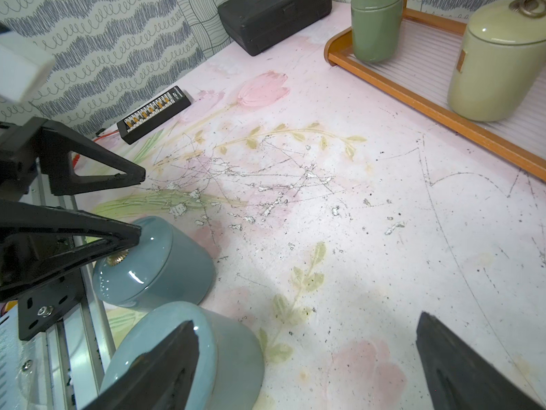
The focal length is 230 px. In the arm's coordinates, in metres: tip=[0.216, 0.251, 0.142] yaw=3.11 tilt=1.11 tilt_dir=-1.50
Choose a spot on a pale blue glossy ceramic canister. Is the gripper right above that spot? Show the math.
Pale blue glossy ceramic canister: pixel (225, 386)
Spot straight below the gripper: (335, 359)
Offset right in the image ≈ -0.066 m
Offset up in the image ≈ -0.018 m
Image right, in the arm's axes = (cos(yaw), sin(yaw)) = (cos(3.11), sin(3.11)) = (-1.000, 0.032)
Image up, in the arm's axes = (-sin(yaw), cos(yaw)) = (-0.032, -1.000)
Move = offset right * image right + offset up * image up = -0.066 * (-1.000, 0.032) + (-0.018) * (-0.032, -1.000) = (0.067, 0.016) m
Target = tip + move = (0.216, 0.251) + (0.067, 0.016) = (0.283, 0.267) m
Distance to move = sqrt(0.067^2 + 0.016^2) = 0.069 m
Lined up (within 0.02 m)? 0.069 >= 0.02, so no
